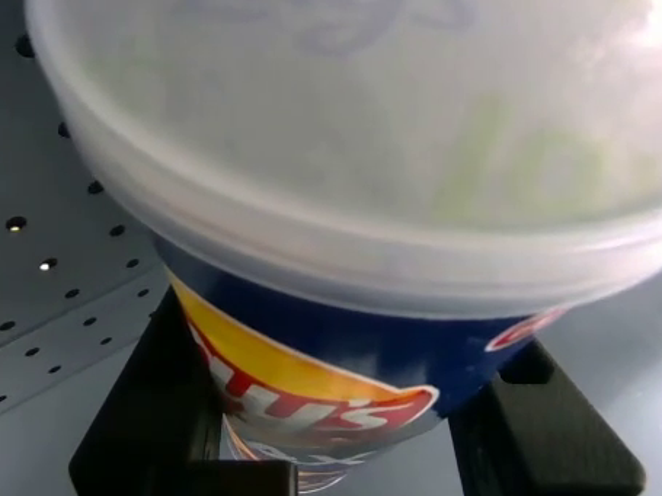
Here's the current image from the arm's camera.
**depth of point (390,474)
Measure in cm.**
20.8

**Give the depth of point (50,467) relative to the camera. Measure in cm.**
19.8

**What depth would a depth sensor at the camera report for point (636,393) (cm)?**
24.5

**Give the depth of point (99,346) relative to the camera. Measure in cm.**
21.5

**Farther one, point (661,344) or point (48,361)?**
point (661,344)

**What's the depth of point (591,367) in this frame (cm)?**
25.0

